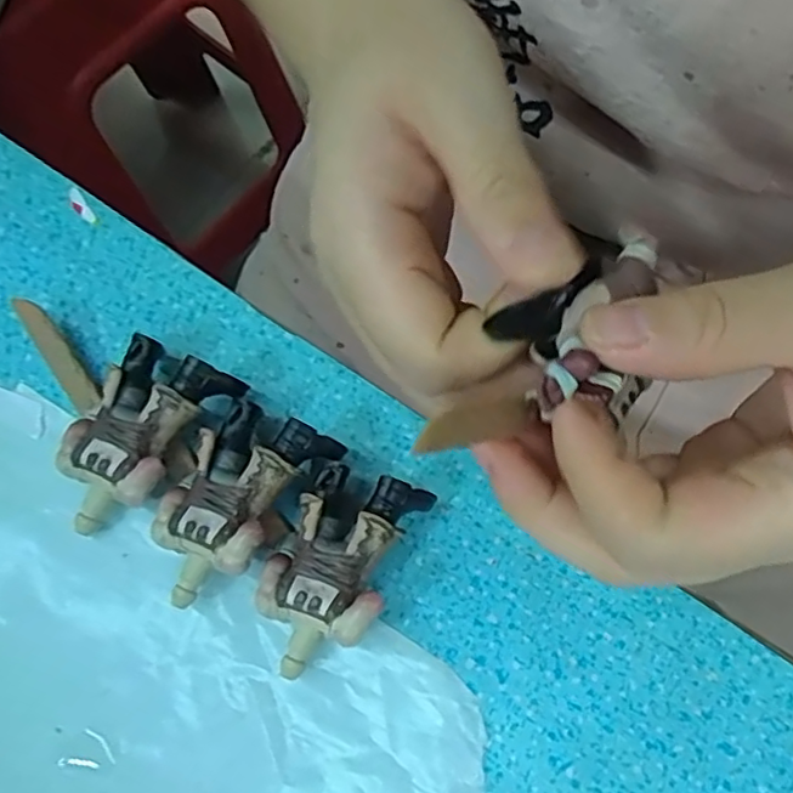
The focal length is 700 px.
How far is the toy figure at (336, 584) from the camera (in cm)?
20.0
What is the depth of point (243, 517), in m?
0.193
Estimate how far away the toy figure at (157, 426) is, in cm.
21.0
